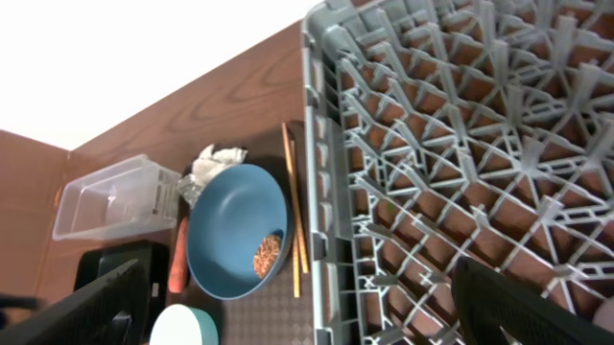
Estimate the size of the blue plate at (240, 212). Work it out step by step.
Actual size ≈ 19.7 cm
Edge pixels: (239, 165), (239, 296)
Size in the image = 296 − 165 = 131 px
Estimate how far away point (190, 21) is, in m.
0.59
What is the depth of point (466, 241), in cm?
32.9
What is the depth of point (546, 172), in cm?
31.0
